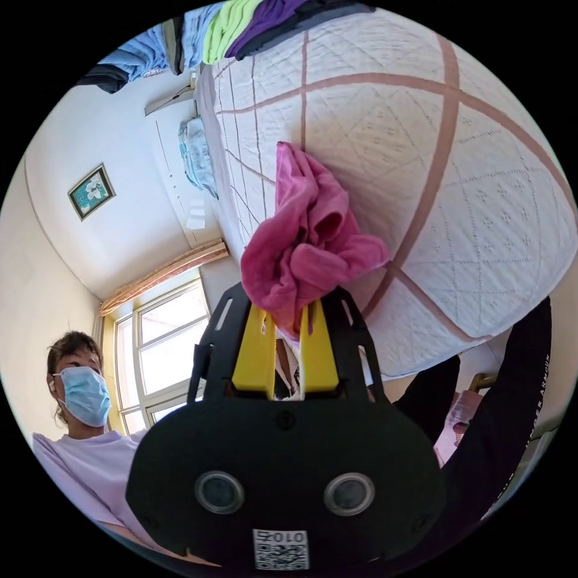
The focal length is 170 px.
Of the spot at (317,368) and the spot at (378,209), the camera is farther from the spot at (378,209).
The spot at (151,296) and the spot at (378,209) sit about 303.9 centimetres from each other.
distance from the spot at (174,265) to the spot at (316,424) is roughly 263.3 centimetres
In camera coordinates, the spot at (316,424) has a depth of 4.4 centimetres.
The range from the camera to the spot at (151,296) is 215.6 centimetres.
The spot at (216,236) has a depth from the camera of 233.7 centimetres.
